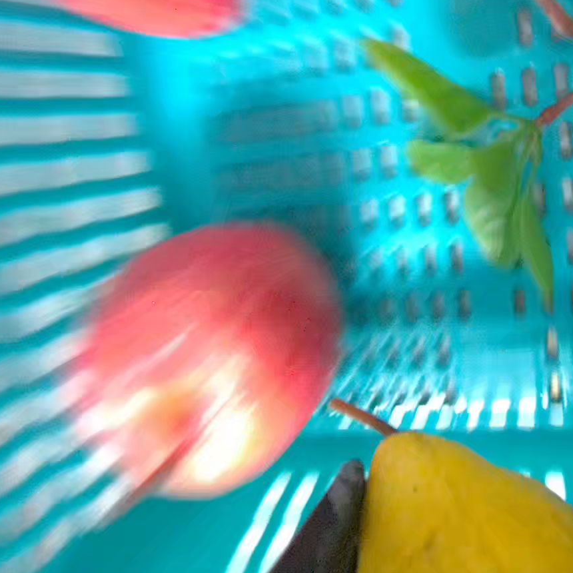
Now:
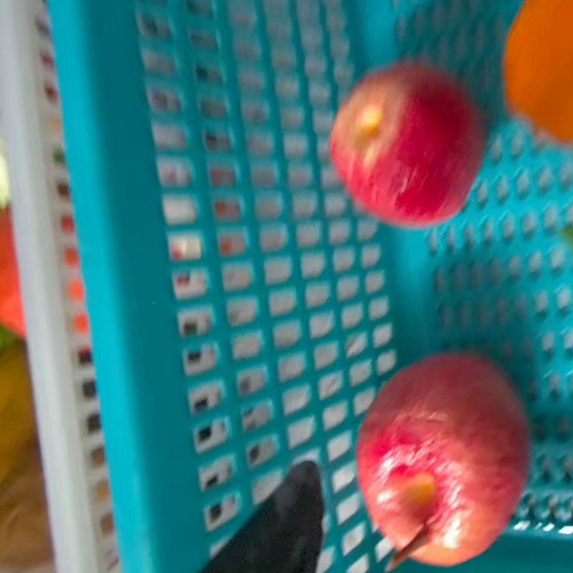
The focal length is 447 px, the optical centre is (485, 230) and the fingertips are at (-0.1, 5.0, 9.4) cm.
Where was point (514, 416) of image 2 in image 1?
[318, 302]
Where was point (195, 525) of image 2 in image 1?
out of view
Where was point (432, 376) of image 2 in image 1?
[190, 254]
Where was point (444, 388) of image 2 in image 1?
[204, 269]
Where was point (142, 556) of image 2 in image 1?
out of view
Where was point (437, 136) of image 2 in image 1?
out of view
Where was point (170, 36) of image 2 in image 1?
out of view
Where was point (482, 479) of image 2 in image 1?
[260, 385]
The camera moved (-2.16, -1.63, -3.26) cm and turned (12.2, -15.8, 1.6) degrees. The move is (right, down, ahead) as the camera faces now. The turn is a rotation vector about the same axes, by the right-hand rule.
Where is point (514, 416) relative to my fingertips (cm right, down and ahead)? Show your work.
Same point in image 1: (318, 302)
Lens distortion: small
Without the rotation = (318, 302) rotated by (-12.2, 15.8, -1.6) degrees = (447, 400)
Parallax in x = 447 − 514 = -67 px
Pixels from centre = 447 − 485 = -38 px
Depth = (focal length × move right − pixels from centre × move ahead) ÷ parallax = (447 × (-2.16) − (-38) × (-3.26)) ÷ (-67) = (-965.52 − 123.88) ÷ (-67) = -1089.4 ÷ (-67) = 16.3 cm
Right of the camera ≈ 1.0 cm
Down from the camera ≈ 6.3 cm
From the fingertips = (right, down, depth) − fingertips = (1.0, 6.3, 16.3) − (-0.1, 5.0, 9.4) = (1.1, 1.3, 6.9) cm
Between the fingers? no
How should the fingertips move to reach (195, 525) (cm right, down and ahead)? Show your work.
Same point in image 1: out of view, so can't triangulate
Depth by eye ≈ 12.5 cm
Right of the camera ≈ -8.1 cm
Down from the camera ≈ 7.7 cm
From the fingertips = (right, down, depth) − fingertips = (-8.1, 7.7, 12.5) − (-0.1, 5.0, 9.4) = (-8.0, 2.7, 3.1) cm
Between the fingers? no
